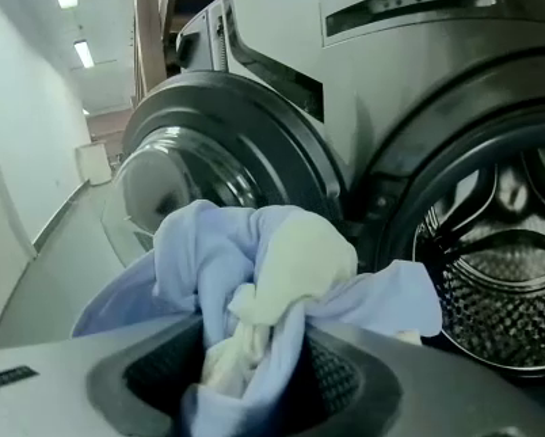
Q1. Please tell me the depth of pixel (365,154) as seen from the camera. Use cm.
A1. about 22.4 centimeters

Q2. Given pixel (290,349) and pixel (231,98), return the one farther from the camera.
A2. pixel (231,98)

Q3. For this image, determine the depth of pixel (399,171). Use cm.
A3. about 20.4 centimeters

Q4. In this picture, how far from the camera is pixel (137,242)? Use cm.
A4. about 27.1 centimeters

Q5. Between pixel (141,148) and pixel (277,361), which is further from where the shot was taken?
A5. pixel (141,148)

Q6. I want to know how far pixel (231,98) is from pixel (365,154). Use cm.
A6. about 16.7 centimeters

